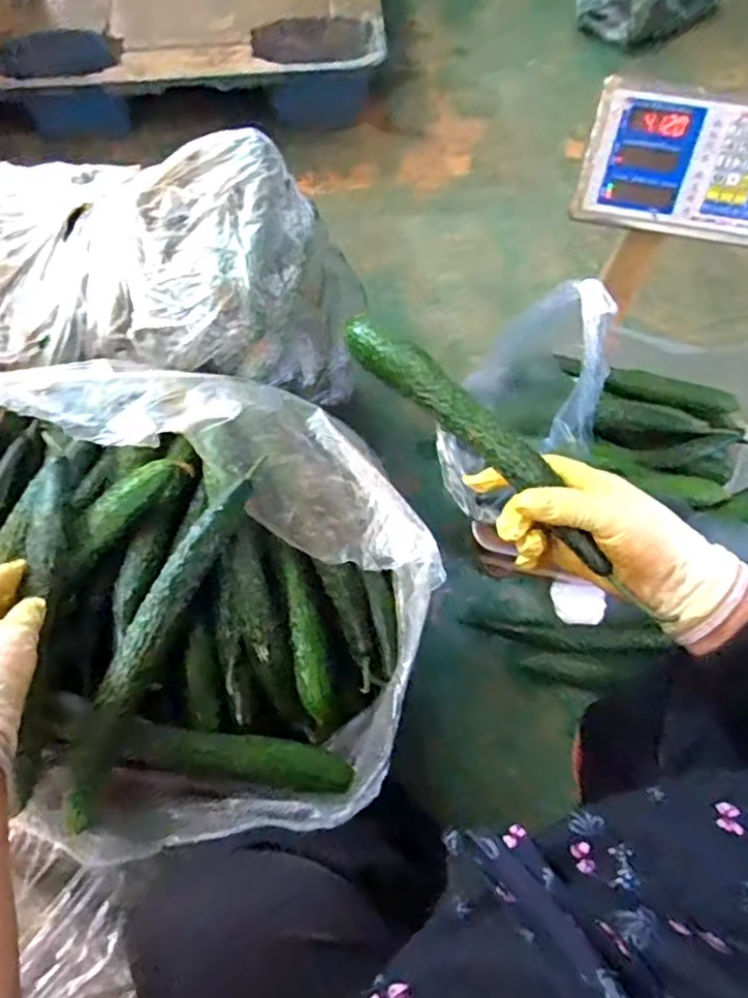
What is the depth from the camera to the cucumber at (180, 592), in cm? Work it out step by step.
Edge pixels: (242, 477), (111, 711)
True size across the view ≈ 22.1 cm
Size in the image = √((242 - 111)² + (711 - 477)²) = 268 px
Focal length ≈ 630 px
Distance = focal length × true size / size in the image = 630 × 22.1 / 268 = 52.0 cm
